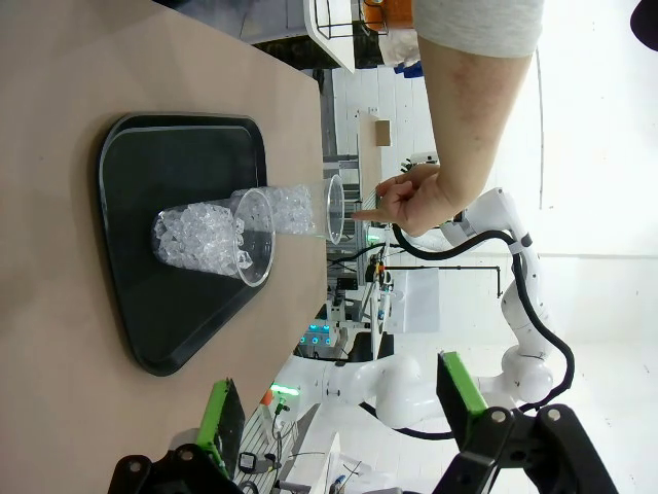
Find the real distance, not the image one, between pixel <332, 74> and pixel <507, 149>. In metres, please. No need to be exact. ~2.0 m
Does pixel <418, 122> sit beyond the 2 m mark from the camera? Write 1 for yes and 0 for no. 1
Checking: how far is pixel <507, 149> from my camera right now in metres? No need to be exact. ~3.3 m
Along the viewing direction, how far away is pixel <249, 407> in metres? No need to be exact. ~0.6 m
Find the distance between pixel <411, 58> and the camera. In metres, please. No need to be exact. ~1.9 m
